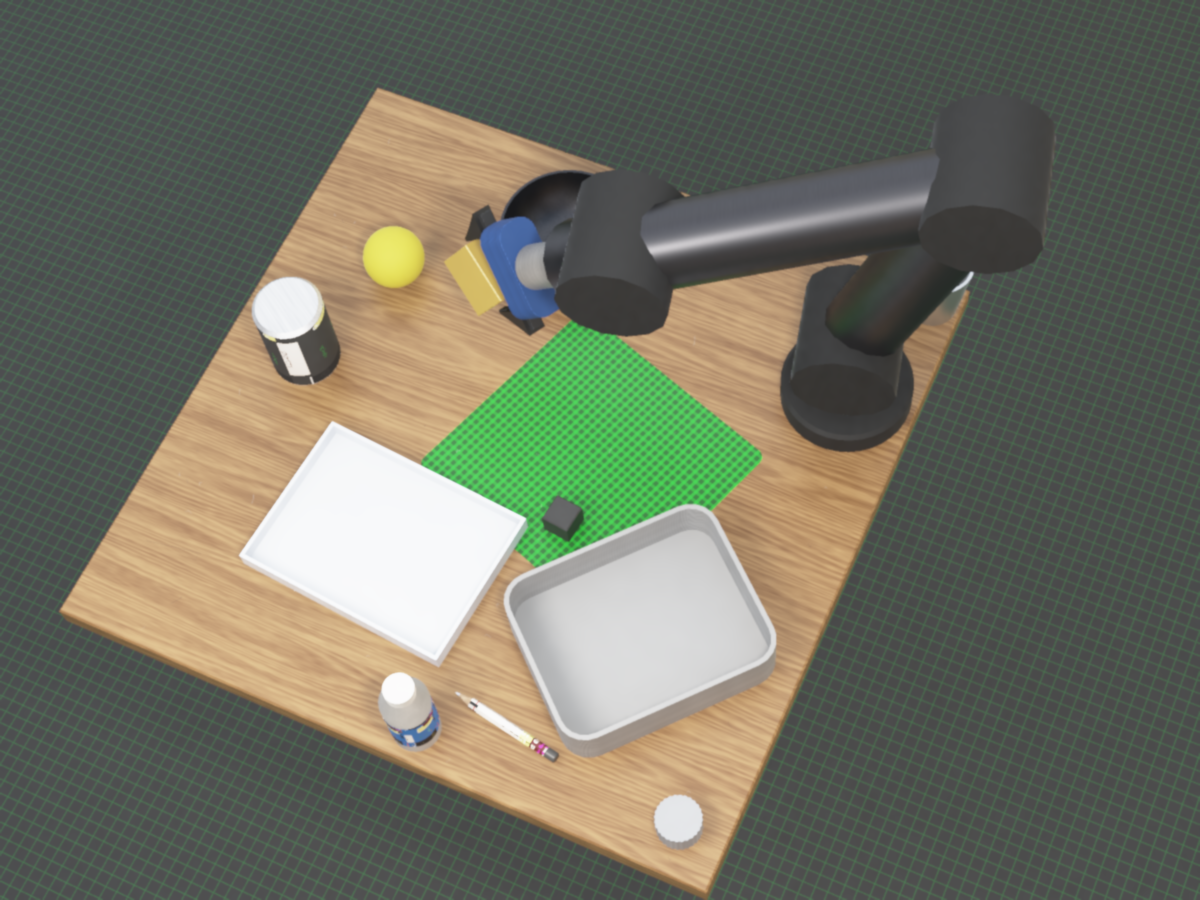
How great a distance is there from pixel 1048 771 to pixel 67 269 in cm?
177.8

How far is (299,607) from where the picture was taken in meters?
2.03

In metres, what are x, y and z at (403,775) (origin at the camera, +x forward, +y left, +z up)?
(2.906, 0.286, -0.474)

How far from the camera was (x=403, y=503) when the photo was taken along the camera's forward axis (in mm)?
2072

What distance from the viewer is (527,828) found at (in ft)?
9.37

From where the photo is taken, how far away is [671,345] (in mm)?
2137

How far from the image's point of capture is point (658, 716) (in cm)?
191.3

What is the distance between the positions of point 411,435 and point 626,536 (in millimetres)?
276

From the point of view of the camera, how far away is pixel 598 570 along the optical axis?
2023mm

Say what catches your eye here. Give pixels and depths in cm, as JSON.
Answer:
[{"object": "block", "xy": [563, 518], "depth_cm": 202.1}, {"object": "cap", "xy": [678, 822], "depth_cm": 187.6}]

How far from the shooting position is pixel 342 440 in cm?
211.0

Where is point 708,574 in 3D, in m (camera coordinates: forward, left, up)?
(2.012, -0.109, -0.125)

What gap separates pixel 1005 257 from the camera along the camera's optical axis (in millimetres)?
1703

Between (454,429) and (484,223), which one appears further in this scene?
(454,429)

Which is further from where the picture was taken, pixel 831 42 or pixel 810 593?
pixel 831 42

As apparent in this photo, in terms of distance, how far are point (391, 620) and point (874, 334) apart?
56.1cm

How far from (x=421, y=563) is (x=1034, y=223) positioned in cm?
73.1

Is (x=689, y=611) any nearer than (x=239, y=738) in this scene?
Yes
